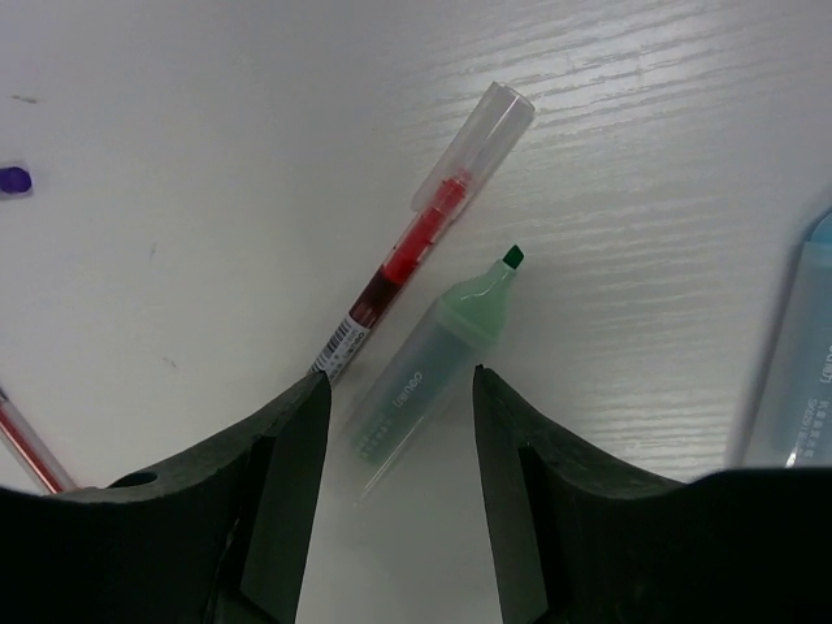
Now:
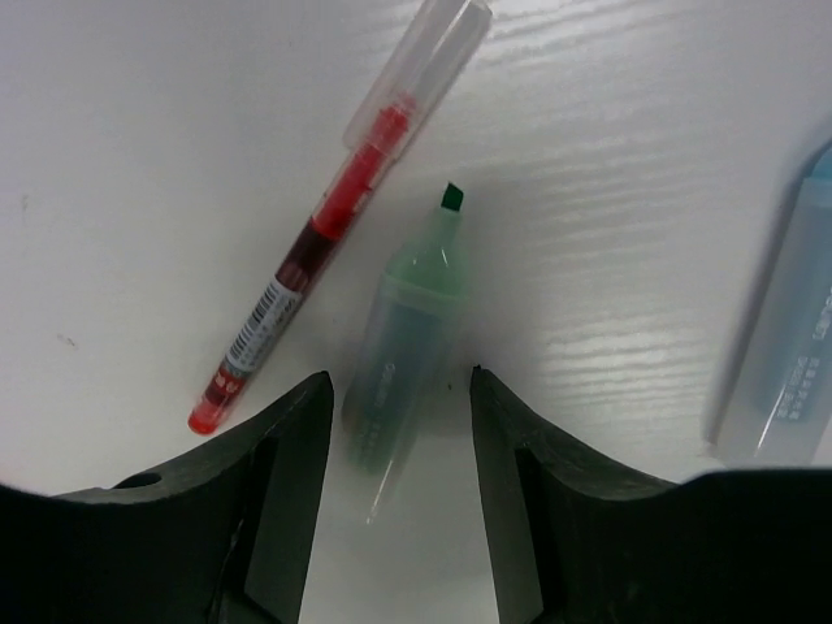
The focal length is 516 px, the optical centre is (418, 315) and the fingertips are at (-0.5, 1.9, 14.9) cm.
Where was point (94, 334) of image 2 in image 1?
[193, 358]
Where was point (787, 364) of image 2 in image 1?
[798, 407]
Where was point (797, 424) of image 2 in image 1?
[812, 460]
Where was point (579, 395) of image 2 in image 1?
[609, 430]
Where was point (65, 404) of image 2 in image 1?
[161, 418]
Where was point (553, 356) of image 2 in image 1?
[588, 398]
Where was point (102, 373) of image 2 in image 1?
[195, 392]
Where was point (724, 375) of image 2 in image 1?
[743, 417]
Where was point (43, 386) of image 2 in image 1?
[145, 401]
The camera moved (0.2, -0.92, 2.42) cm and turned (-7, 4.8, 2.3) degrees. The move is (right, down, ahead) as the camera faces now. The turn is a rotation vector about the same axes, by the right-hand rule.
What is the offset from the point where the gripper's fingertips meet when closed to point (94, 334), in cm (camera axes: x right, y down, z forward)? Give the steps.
In image 1: (193, 358)
Lens distortion: small
Without the rotation = (193, 358) rotated by (7, -4.8, -2.3) degrees = (141, 306)
Disparity in x = 141 − 94 = 47 px
Pixels from centre = 141 − 418 = -277 px
Depth = (focal length × move right − pixels from centre × move ahead) ÷ disparity = (516 × 0.2 − (-277) × 2.42) ÷ 47 = (103.2 − (-670.34)) ÷ 47 = 773.54 ÷ 47 = 16.5 cm
Right of the camera = (x − centre x) × depth ÷ focal length = (94 − 418) × 16.5 ÷ 516 = -10.4 cm
Down from the camera = (y − centre y) × depth ÷ focal length = (334 − 315) × 16.5 ÷ 516 = 0.6 cm
From the fingertips = (right, down, depth) − fingertips = (-10.4, 0.6, 16.5) − (-0.5, 1.9, 14.9) = (-9.9, -1.3, 1.6) cm
Between the fingers? no
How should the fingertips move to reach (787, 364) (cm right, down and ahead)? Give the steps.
In image 1: (798, 407)
Lens distortion: small
Without the rotation = (798, 407) rotated by (7, -4.8, -2.3) degrees = (733, 326)
Disparity in x = 733 − 787 = -54 px
Pixels from centre = 733 − 418 = 315 px
Depth = (focal length × move right − pixels from centre × move ahead) ÷ disparity = (516 × 0.2 − 315 × 2.42) ÷ (-54) = (103.2 − 762.3) ÷ (-54) = -659.1 ÷ (-54) = 12.2 cm
Right of the camera = (x − centre x) × depth ÷ focal length = (787 − 418) × 12.2 ÷ 516 = 8.7 cm
Down from the camera = (y − centre y) × depth ÷ focal length = (364 − 315) × 12.2 ÷ 516 = 1.2 cm
From the fingertips = (right, down, depth) − fingertips = (8.7, 1.2, 12.2) − (-0.5, 1.9, 14.9) = (9.2, -0.7, -2.7) cm
Between the fingers? no
